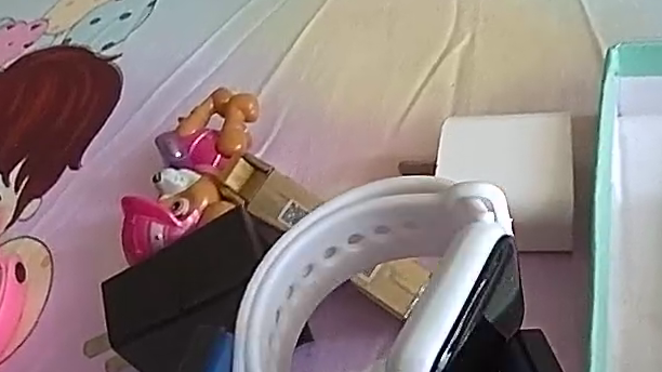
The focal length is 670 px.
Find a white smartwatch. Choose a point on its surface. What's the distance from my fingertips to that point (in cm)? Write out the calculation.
Where the fingertips would meet: at (367, 352), depth ≈ 12.9 cm
White smartwatch: at (444, 363), depth ≈ 10.3 cm
Forward = object depth − fingertip depth = 10.3 − 12.9 = -2.6 cm
Right of the fingertips ≈ 1.2 cm
Down from the fingertips ≈ -0.5 cm
Total distance = √(forward² + right² + down²) = √((-2.6)² + 1.2² + (-0.5)²) = 2.9 cm
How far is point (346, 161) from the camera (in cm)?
24.2
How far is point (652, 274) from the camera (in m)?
0.179
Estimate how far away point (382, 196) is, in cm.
13.3
